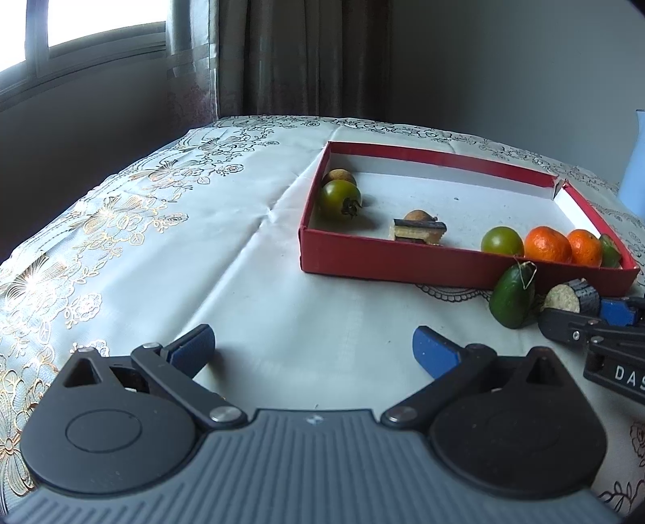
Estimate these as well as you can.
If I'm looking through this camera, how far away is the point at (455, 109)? 39.9 inches.
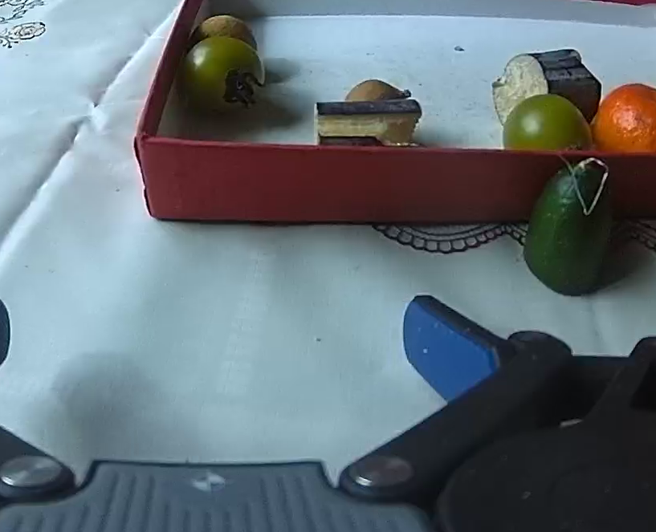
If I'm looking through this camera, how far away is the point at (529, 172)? 7.2 inches.
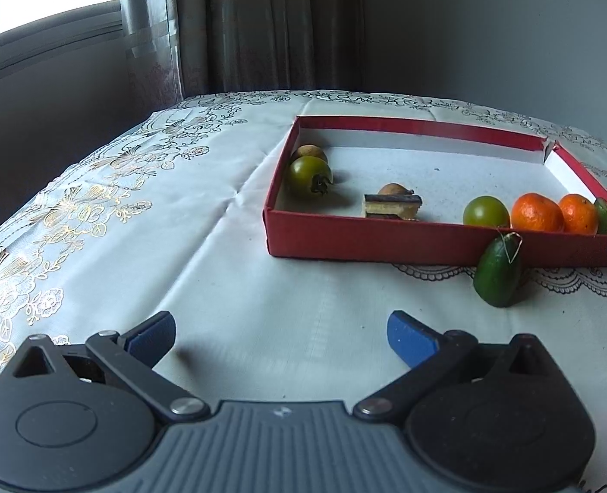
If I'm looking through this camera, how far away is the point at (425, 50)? 38.6 inches.
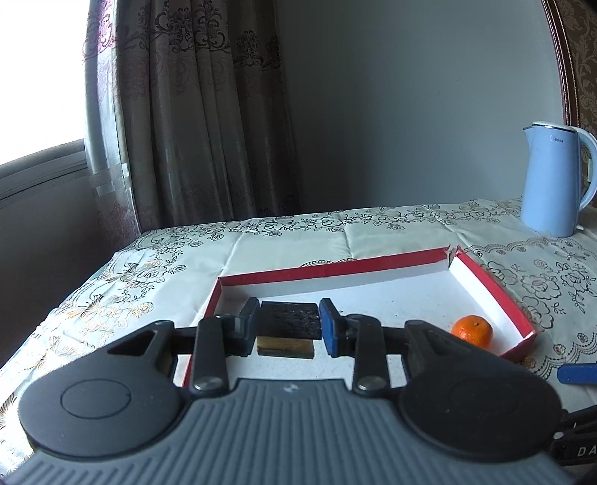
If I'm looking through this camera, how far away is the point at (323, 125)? 46.5 inches.
